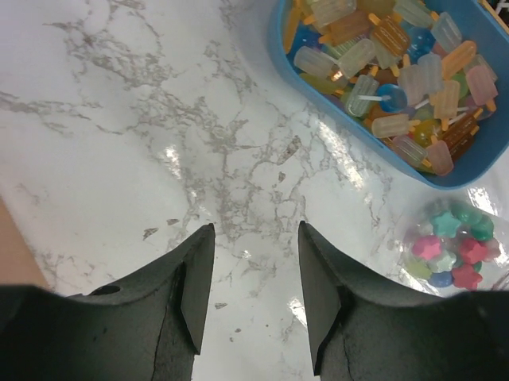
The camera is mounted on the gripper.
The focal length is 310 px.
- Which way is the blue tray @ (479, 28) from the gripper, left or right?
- right
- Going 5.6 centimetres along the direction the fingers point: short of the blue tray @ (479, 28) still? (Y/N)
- Y
